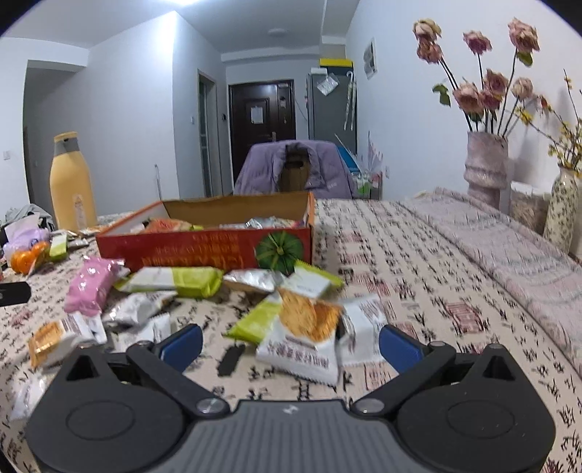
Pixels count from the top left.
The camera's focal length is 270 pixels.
How far does the camera sit from the surface at (479, 136)?
(A) 0.945 meters
(B) 0.285 meters
(C) 0.519 meters
(C) 0.519 meters
Ranking the pink packet at (92, 287) and the surface at (120, 336) by distance from the camera, which comes out farther?
(A) the pink packet at (92, 287)
(B) the surface at (120, 336)
(A) the pink packet at (92, 287)
Depth-wise, which is further back, the folded cloth at (509, 250) or the surface at (317, 47)?
(A) the surface at (317, 47)
(B) the folded cloth at (509, 250)
(A) the surface at (317, 47)
does the camera sit more than 0.5 meters from the red cardboard box at (204, 250)
(A) Yes
(B) No
(B) No
